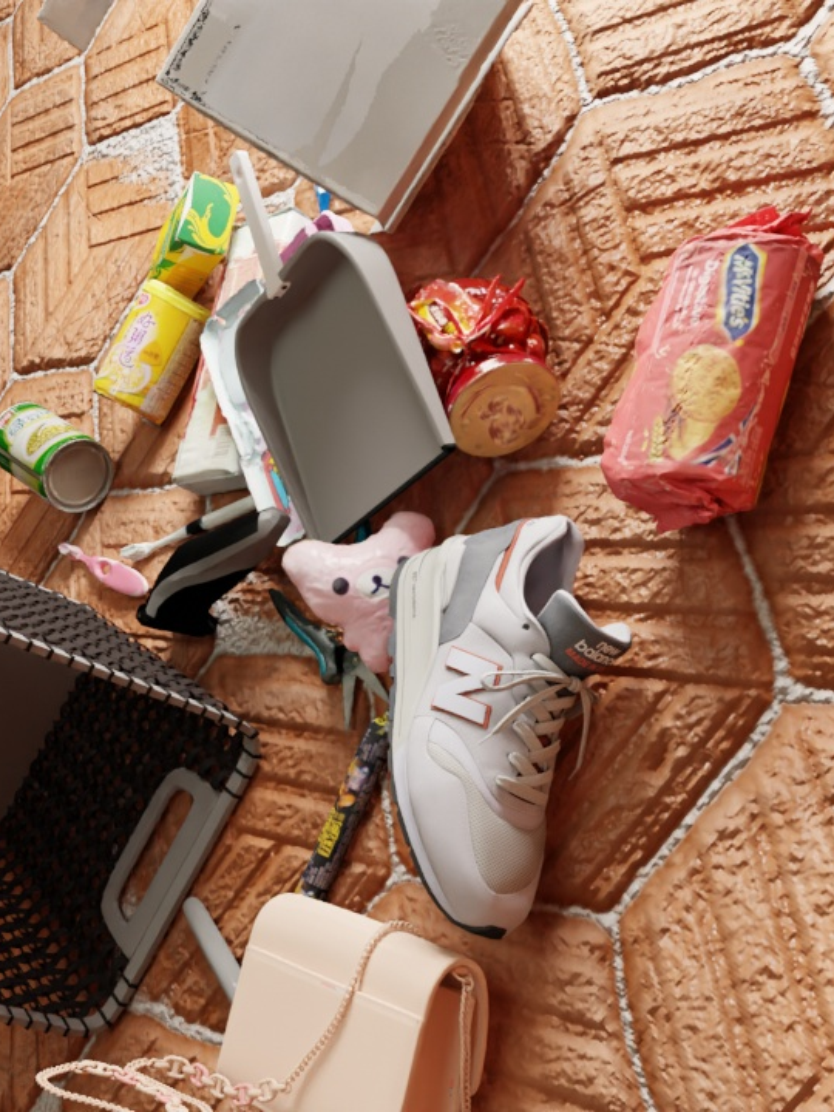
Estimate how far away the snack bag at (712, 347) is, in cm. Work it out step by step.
Edges: (756, 211), (665, 531)
True size across the line of sight ≈ 17.4 cm
Size in pixels = √((756 - 665)² + (531 - 211)²) = 333 px
Focal length ≈ 1420 px
Depth = focal length · true size / size in pixels = 1420 · 17.4 / 333 = 74.2 cm
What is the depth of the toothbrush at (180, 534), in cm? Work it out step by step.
Edges: (120, 559), (255, 503)
True size across the line of sight ≈ 11.0 cm
Size in pixels = √((255 - 120)² + (559 - 503)²) = 146 px
Depth = focal length · true size / size in pixels = 1420 · 11.0 / 146 = 107.0 cm
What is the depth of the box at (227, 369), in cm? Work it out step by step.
Edges: (298, 211), (277, 546)
True size across the line of sight ≈ 23.4 cm
Size in pixels = √((298 - 277)² + (546 - 211)²) = 336 px
Depth = focal length · true size / size in pixels = 1420 · 23.4 / 336 = 98.9 cm
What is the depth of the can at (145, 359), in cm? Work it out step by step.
Edges: (181, 294), (122, 405)
True size across the line of sight ≈ 10.3 cm
Size in pixels = √((181 - 122)² + (405 - 294)²) = 126 px
Depth = focal length · true size / size in pixels = 1420 · 10.3 / 126 = 116.1 cm
